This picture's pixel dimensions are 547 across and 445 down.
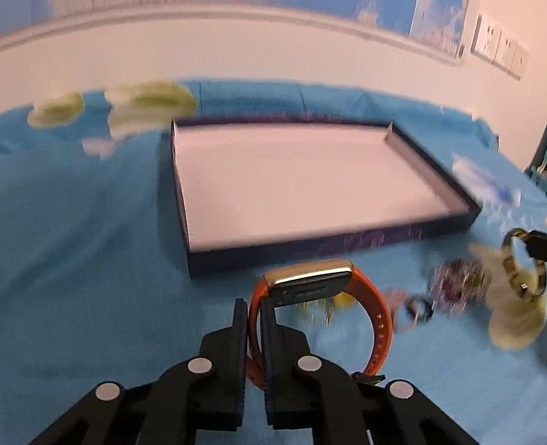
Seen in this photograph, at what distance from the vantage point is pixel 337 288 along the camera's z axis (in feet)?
0.448

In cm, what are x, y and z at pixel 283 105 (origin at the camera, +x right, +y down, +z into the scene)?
(1.6, -16.5, 39.7)

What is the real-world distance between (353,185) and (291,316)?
16.7cm

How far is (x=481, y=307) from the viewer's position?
203mm

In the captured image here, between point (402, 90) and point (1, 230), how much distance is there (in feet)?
1.960

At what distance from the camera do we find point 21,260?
0.161 metres

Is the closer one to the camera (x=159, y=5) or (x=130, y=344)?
(x=130, y=344)

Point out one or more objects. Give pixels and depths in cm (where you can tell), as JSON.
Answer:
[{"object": "shallow dark-walled tray", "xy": [345, 241], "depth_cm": 21.2}, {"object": "orange watch", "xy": [325, 305]}]

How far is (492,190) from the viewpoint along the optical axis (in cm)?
36.3

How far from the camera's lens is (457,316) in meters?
0.194

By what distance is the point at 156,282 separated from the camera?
0.588ft

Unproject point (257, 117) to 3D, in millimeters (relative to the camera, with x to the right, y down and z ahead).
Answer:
(-17, -118, 322)

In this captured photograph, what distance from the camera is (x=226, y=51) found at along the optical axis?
0.349 meters

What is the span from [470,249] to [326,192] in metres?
0.163

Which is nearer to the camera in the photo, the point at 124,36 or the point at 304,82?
the point at 124,36

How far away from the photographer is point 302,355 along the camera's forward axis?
82 millimetres

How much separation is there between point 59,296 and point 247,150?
9.04 inches

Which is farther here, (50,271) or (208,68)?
(208,68)
